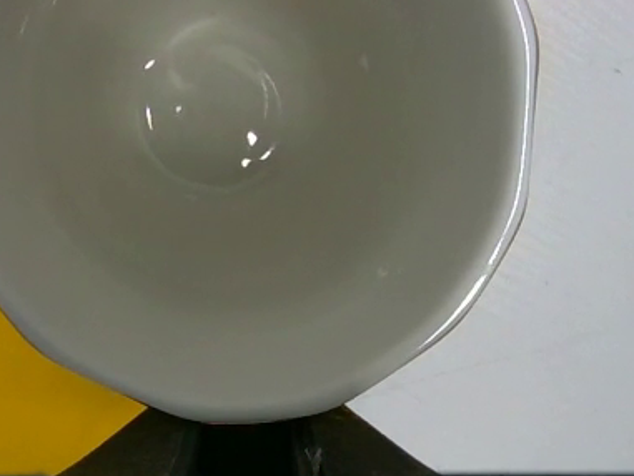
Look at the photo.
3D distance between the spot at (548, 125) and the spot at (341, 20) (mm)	131
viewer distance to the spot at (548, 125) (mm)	212
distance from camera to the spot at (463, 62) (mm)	96
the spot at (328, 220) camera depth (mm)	108
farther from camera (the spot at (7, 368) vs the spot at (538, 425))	spot at (538, 425)
